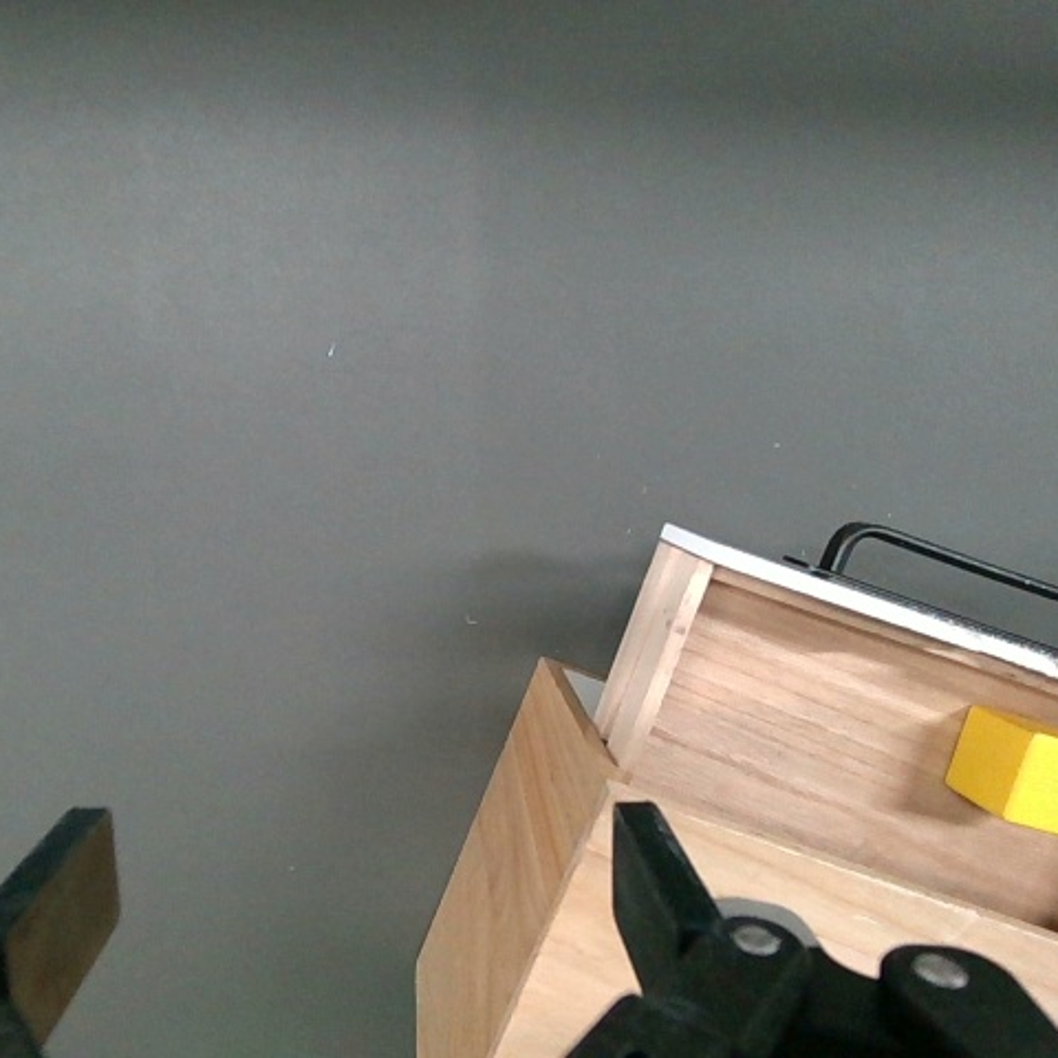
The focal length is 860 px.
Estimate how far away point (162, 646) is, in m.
0.60
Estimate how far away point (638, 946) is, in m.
0.13
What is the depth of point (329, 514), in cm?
58.3
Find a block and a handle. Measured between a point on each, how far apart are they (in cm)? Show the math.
Block: pixel (1019, 770), depth ≈ 45.0 cm
Handle: pixel (858, 530), depth ≈ 47.9 cm
Difference in the image plane ≈ 14.7 cm
Depth difference = 47.9 − 45.0 = 2.9 cm
Straight-line distance = √(difference in the image plane² + depth difference²) = √(14.7² + 2.9²) = 15.0 cm
